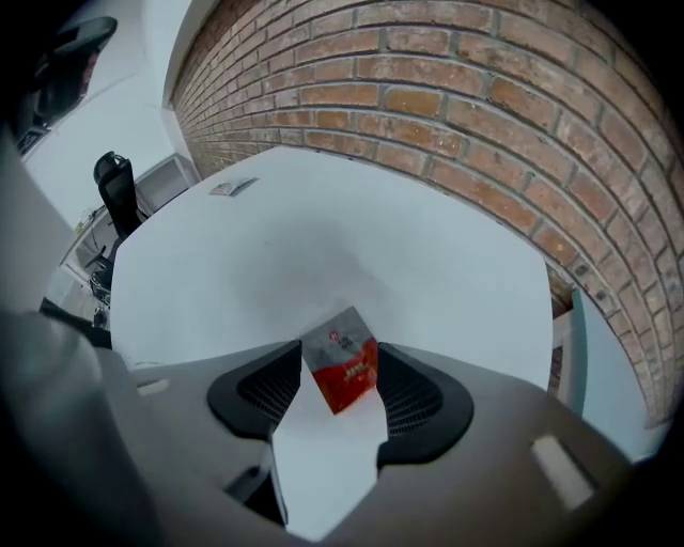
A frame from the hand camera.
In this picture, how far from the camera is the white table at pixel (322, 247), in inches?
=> 7.5 in
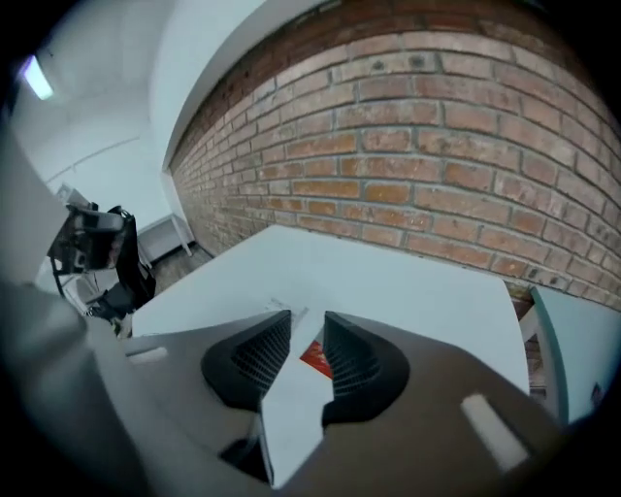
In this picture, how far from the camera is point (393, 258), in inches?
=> 13.6 in
